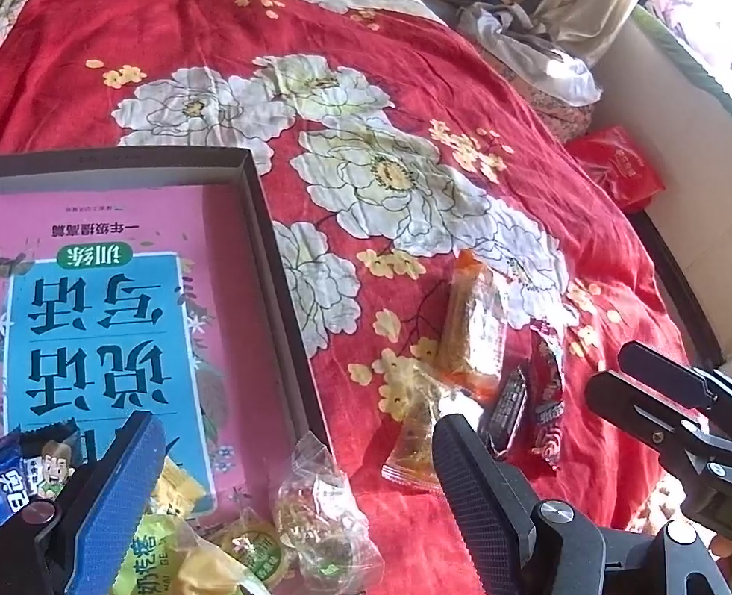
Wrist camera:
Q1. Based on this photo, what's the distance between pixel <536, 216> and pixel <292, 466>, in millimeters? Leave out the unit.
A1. 345

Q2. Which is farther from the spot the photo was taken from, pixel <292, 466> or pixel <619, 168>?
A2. pixel <619, 168>

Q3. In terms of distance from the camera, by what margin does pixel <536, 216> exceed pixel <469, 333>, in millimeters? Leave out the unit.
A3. 127

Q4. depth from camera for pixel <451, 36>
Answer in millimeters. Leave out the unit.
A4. 646

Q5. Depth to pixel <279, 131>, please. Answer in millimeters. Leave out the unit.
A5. 381

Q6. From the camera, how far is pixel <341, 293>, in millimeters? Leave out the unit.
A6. 316

